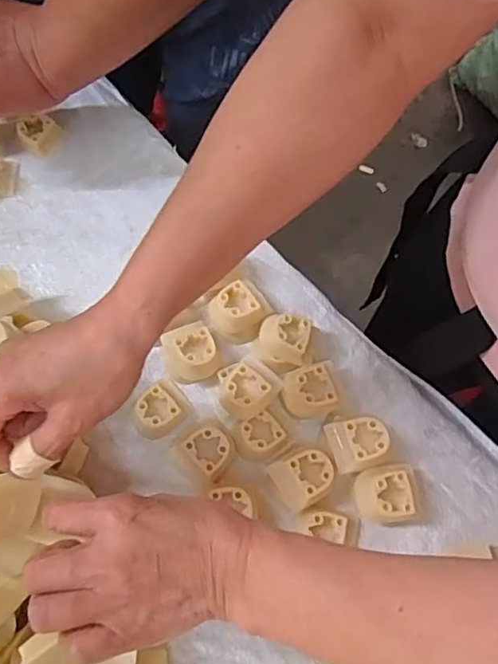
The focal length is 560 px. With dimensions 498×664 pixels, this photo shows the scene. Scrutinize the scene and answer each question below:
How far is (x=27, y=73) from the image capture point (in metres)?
0.408

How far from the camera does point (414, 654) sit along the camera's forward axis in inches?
8.94

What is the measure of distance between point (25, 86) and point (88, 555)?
1.128ft

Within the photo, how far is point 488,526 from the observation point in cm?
43.7

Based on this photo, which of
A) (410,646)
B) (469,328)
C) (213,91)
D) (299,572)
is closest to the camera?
(410,646)

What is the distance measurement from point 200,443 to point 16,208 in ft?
0.927

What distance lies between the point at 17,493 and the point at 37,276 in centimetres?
23.2

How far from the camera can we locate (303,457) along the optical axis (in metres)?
0.417

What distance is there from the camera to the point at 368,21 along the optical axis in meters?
0.263

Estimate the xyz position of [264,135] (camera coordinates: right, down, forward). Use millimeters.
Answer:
(5, -92, 270)

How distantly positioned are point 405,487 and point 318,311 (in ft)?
0.522

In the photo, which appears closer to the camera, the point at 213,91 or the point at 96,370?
the point at 96,370

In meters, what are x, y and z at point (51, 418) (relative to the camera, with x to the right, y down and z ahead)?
(-0.104, 0.045, 0.278)

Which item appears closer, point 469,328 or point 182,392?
point 469,328

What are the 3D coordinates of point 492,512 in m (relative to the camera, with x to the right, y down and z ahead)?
(0.178, 0.136, 0.441)

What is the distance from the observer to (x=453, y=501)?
0.442m

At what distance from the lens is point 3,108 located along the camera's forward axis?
1.377ft

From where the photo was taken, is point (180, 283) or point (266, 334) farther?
point (266, 334)

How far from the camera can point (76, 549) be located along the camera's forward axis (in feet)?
0.888

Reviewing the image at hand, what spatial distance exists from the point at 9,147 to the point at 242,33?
9.69 inches

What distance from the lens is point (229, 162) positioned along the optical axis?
275 mm

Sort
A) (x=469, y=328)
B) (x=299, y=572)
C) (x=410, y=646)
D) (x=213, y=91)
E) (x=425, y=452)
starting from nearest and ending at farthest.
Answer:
(x=410, y=646), (x=299, y=572), (x=469, y=328), (x=425, y=452), (x=213, y=91)

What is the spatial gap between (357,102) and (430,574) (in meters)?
0.215
